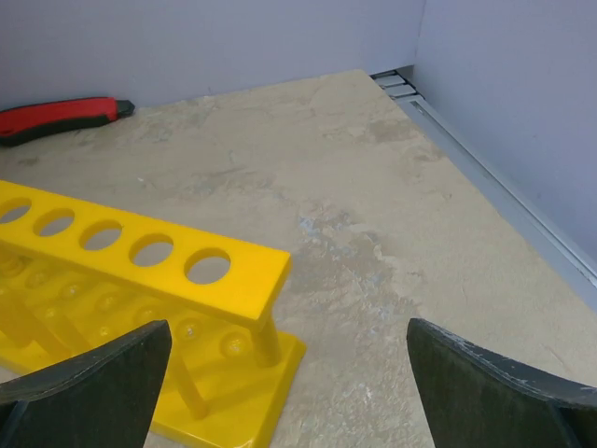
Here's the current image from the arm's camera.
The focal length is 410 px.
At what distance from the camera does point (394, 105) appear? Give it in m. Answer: About 0.458 m.
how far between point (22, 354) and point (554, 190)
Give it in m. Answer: About 0.429 m.
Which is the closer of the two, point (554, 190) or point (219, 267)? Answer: Point (219, 267).
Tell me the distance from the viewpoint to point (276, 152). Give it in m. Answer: About 0.406 m.
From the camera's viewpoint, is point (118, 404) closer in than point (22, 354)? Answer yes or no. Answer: Yes.
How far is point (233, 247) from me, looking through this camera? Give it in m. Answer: About 0.193 m.
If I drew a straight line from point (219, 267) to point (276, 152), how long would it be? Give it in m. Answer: About 0.151 m.
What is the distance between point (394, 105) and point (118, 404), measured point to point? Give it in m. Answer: About 0.428 m.
